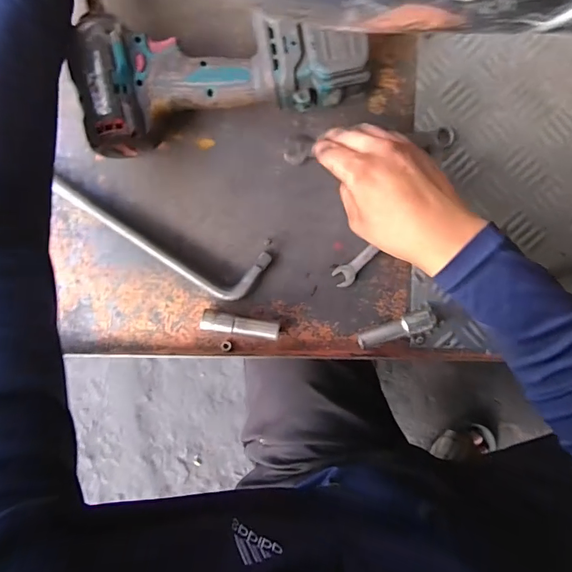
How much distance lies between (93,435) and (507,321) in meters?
0.872

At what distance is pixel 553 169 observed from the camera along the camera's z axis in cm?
40.0

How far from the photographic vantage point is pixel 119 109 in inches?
14.18

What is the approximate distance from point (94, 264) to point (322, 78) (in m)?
0.285

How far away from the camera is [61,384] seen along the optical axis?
287 millimetres

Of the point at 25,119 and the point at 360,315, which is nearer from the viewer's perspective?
the point at 25,119

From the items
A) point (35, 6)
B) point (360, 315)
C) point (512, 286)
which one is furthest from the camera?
point (360, 315)

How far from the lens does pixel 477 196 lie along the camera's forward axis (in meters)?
0.401

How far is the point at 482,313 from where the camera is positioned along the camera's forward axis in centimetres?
30.1

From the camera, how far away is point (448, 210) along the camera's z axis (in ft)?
0.992

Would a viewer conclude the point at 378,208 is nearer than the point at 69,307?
Yes

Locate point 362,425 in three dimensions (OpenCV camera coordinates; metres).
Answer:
(0.096, 0.176, 0.531)

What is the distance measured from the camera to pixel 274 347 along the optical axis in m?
0.427

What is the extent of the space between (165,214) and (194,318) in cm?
11.0

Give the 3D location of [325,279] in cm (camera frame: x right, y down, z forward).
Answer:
(3.9, -0.7, 41.7)

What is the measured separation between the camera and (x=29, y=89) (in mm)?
309

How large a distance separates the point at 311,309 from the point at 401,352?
0.098 m

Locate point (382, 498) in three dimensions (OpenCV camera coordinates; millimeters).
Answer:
(102, 224, 443)

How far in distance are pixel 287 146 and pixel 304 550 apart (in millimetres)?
350

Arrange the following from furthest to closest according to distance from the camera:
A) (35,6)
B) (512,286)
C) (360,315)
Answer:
(360,315)
(35,6)
(512,286)

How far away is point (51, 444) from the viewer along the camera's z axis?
0.235 metres

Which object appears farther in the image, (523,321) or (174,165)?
(174,165)

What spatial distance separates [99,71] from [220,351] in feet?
0.902
